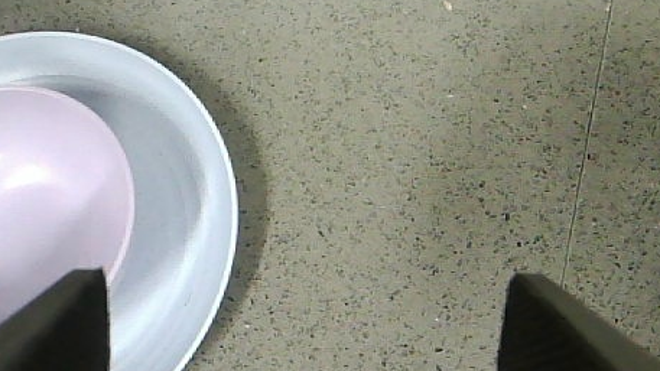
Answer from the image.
Q1. Give the distance from the end effector fingertips to the bowl at x=0, y=192.
1) 25.7 in
2) 17.6 in
3) 12.1 in
4) 37.5 in
A1. 3

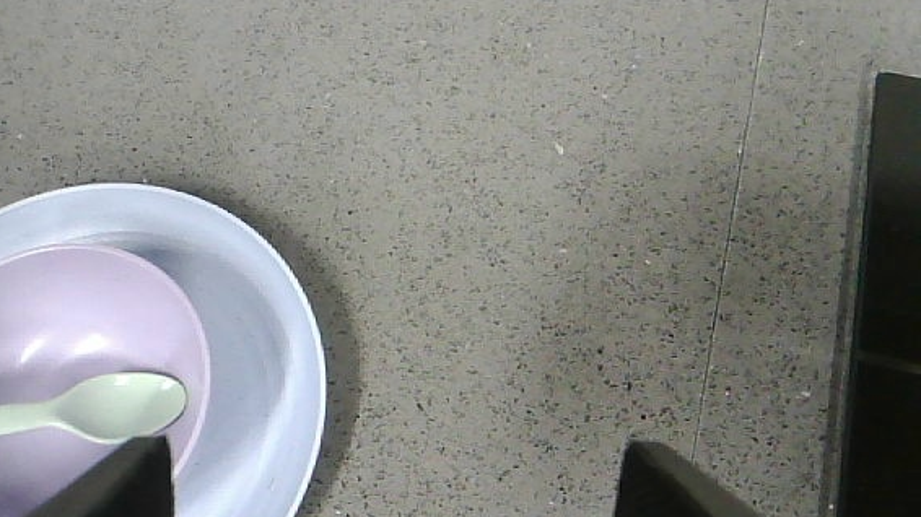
Q2. Give the distance from the end effector fingertips to the spoon.
1) 10.8 in
2) 21.1 in
3) 5.5 in
4) 2.8 in
A2. 1

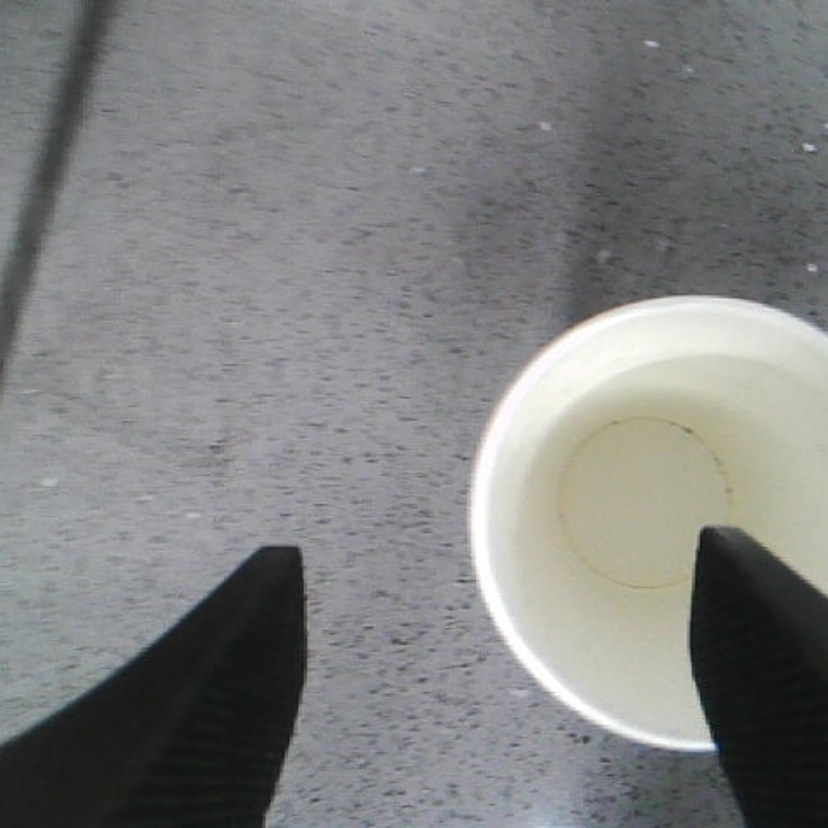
Q3. Give the distance from the end effector fingertips to the cup.
1) 6.5 in
2) 3.6 in
3) 21.3 in
4) 11.8 in
A3. 1

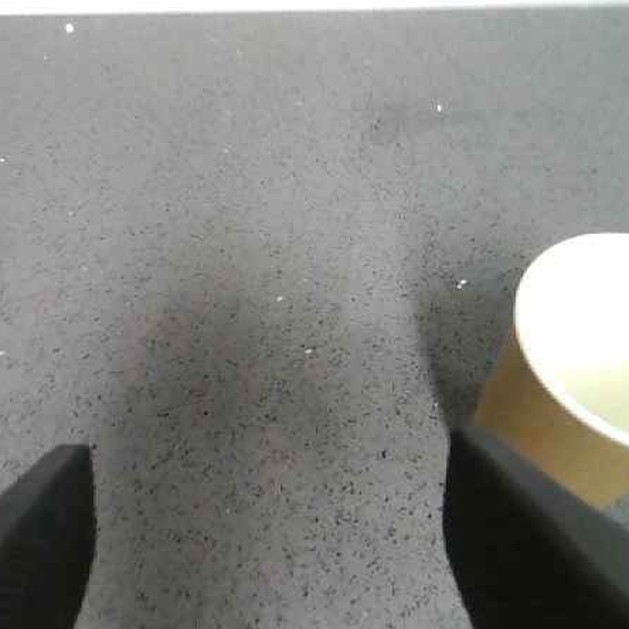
Q4. Give the distance from the end effector fingertips to the cup.
1) 2.7 in
2) 8.8 in
3) 4.9 in
4) 1.5 in
A4. 2

